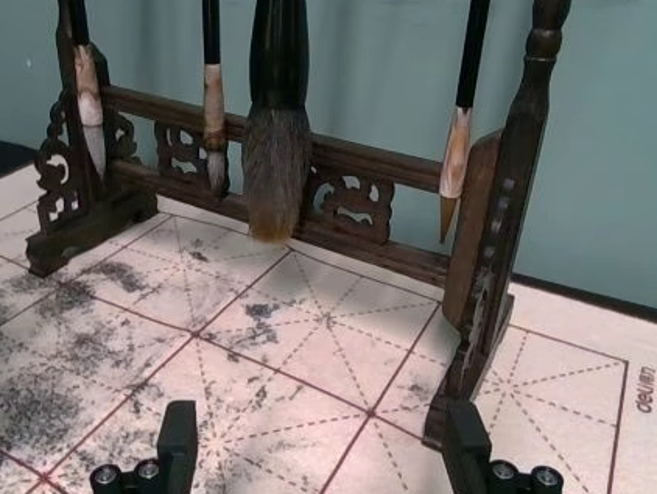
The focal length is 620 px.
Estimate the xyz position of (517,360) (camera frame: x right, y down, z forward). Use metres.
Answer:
(0.096, 0.058, 0.319)

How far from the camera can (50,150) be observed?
0.345 m

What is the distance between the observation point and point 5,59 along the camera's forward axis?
50.6 cm

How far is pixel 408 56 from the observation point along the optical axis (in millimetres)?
371

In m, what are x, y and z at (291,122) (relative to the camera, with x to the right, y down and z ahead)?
(-0.016, -0.054, 0.263)

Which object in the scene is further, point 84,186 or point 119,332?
point 84,186

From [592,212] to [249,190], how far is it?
0.205 meters

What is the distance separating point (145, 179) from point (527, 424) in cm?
23.8

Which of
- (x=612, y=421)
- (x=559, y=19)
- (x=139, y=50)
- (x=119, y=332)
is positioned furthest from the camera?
(x=139, y=50)

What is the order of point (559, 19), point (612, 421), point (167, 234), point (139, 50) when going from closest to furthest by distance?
point (559, 19) < point (612, 421) < point (167, 234) < point (139, 50)

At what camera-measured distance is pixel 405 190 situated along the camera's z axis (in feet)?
1.088

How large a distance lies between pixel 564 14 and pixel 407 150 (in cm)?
18.7

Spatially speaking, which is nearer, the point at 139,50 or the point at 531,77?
the point at 531,77

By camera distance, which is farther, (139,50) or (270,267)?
(139,50)

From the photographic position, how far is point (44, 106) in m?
0.511

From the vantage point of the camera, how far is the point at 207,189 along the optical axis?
1.086ft

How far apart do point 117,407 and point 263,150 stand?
0.135 meters

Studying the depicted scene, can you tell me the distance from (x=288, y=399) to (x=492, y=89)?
21.1cm

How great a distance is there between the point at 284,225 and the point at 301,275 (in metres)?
0.085

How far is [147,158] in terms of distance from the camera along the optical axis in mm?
433

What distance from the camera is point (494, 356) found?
321 mm

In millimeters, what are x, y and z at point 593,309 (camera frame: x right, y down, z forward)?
(151, 35, 360)

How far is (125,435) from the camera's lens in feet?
0.868
